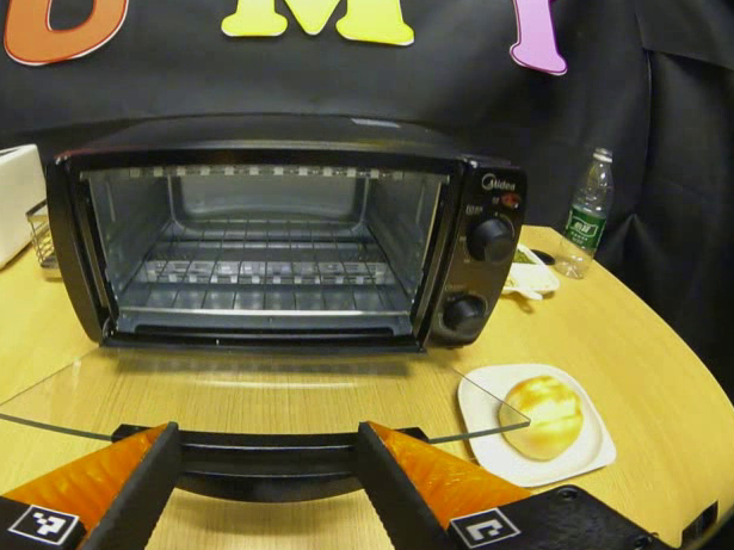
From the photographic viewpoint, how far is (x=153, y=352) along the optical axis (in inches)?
10.84

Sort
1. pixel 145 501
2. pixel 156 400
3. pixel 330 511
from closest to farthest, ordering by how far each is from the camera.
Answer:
pixel 145 501, pixel 330 511, pixel 156 400

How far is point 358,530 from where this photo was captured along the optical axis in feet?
0.58

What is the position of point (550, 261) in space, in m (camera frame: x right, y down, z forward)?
(0.286, -0.023, 0.540)

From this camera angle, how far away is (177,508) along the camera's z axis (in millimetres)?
165

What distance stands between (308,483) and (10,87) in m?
0.80

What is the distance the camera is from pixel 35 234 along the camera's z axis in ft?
1.04

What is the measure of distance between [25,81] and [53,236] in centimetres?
54.8

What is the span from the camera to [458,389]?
0.29 m

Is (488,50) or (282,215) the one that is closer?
(282,215)

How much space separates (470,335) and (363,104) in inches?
18.72

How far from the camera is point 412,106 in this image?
1.993 feet

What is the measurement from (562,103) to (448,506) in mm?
849

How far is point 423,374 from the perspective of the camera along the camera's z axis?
1.011 feet

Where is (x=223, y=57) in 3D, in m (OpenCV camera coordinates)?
(-0.205, -0.400, 0.487)

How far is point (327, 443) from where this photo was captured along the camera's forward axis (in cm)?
14.1

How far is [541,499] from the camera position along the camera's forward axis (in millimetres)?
76

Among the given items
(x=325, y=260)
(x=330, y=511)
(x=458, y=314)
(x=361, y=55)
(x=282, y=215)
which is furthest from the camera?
(x=361, y=55)

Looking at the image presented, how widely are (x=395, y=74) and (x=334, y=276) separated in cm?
46.1

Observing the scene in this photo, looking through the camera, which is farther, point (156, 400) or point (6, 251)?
point (6, 251)

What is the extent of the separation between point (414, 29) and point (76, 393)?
2.485ft

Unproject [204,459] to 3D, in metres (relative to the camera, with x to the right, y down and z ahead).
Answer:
(-0.062, 0.087, 0.128)
